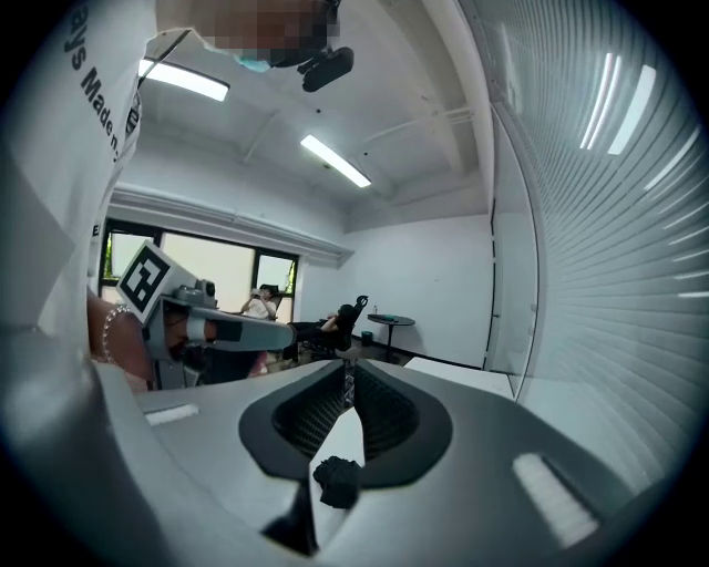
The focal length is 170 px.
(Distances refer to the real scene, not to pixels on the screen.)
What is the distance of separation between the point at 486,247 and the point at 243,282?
429.5 centimetres

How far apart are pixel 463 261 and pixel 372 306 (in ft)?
6.393

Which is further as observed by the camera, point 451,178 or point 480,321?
point 451,178

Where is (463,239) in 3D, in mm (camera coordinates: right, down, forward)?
(1825, -696, 2478)

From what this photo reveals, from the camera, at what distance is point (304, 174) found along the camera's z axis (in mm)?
2939

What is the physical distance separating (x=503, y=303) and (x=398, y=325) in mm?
1445

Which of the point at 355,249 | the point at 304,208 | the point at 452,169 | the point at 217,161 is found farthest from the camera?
the point at 355,249

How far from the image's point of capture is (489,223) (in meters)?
2.217

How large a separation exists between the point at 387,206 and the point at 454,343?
120.14 inches

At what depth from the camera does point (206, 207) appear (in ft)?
5.347

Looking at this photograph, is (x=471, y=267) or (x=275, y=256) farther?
(x=275, y=256)

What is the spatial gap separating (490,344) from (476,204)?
7.448 ft

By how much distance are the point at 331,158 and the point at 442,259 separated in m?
2.333

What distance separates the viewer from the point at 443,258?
268.2cm

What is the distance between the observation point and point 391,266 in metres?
3.326

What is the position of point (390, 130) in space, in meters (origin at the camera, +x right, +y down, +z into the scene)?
(0.435, -1.832, 1.599)

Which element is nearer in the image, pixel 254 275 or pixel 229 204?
pixel 229 204

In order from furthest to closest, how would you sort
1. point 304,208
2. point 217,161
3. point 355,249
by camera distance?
point 355,249 → point 304,208 → point 217,161

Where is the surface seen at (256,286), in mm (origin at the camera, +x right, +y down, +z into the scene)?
(-1918, 98, 3008)

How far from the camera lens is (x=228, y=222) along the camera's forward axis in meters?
2.106

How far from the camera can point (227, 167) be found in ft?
6.604

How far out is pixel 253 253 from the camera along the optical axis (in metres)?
2.951

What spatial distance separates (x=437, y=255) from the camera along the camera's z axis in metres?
2.762
